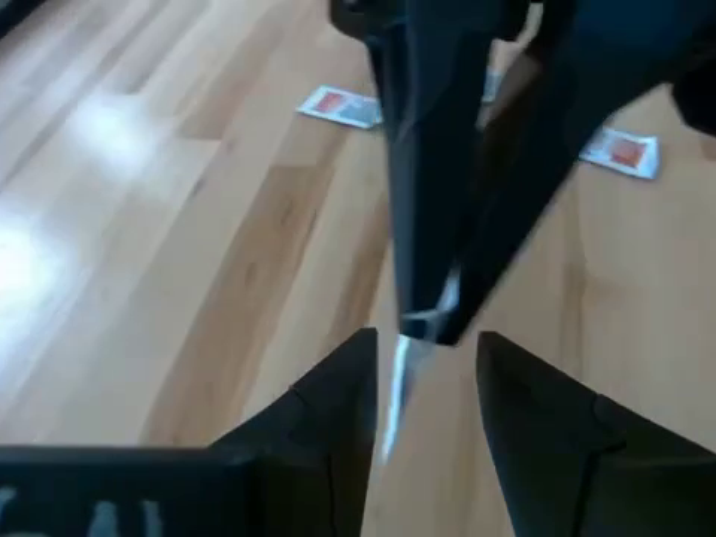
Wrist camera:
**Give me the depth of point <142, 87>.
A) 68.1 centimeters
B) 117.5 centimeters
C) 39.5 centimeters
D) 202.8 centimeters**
C)

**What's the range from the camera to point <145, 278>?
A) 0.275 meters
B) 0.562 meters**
A)

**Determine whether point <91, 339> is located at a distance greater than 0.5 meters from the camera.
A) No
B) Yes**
A)

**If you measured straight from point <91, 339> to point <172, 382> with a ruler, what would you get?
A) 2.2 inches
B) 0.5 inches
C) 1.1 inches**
A)

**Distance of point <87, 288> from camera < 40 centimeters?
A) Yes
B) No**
A)

